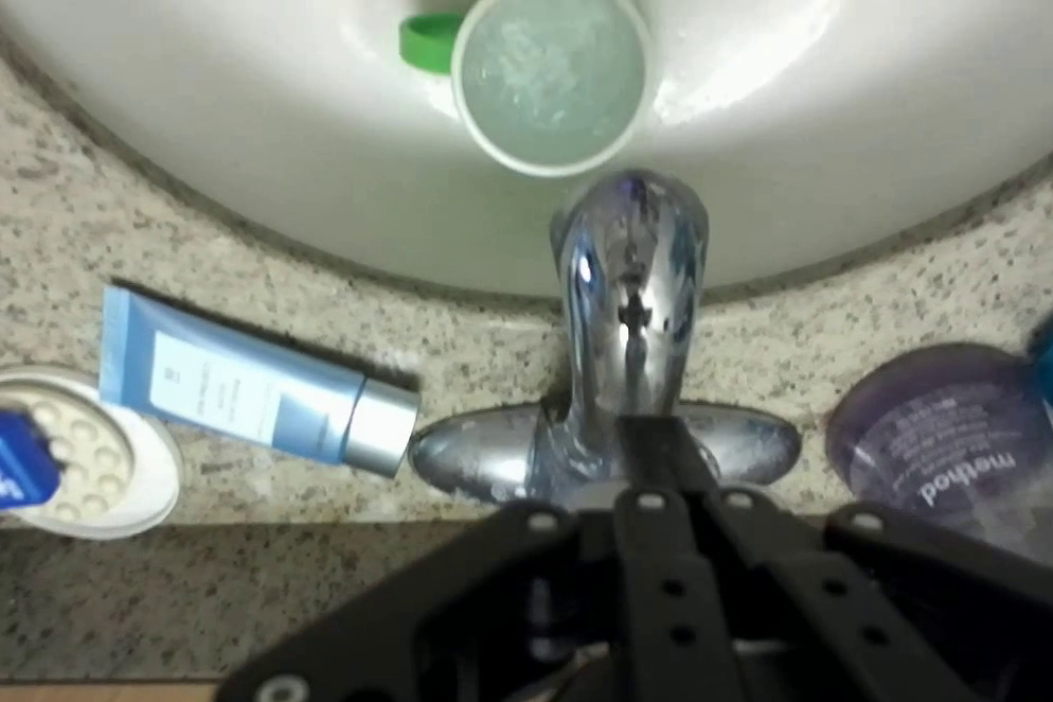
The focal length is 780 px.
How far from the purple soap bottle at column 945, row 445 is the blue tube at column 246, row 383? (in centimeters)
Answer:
24.9 centimeters
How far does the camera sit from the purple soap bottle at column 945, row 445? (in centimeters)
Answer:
26.8 centimeters
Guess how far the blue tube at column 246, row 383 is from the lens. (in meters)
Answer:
0.286 meters
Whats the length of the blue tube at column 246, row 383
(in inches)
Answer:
4.7 inches
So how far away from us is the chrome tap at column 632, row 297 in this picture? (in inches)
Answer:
7.9 inches
